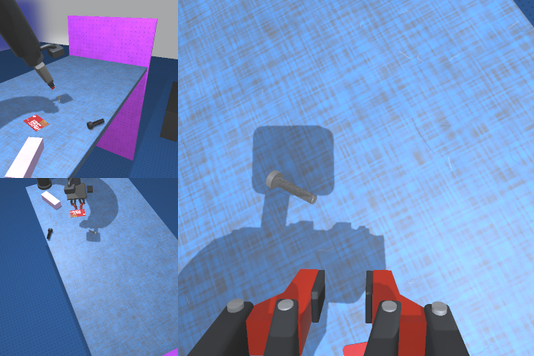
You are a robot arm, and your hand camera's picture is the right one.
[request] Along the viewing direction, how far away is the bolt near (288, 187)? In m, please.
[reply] 0.237 m, roughly.
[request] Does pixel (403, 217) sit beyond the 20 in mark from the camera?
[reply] No
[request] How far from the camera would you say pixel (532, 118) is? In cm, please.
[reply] Maybe 22.1 cm.
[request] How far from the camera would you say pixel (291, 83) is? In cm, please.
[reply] Depth: 27.0 cm.
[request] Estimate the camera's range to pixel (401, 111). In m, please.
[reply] The camera is 0.244 m from pixel (401, 111).
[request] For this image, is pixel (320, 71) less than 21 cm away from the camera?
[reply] No
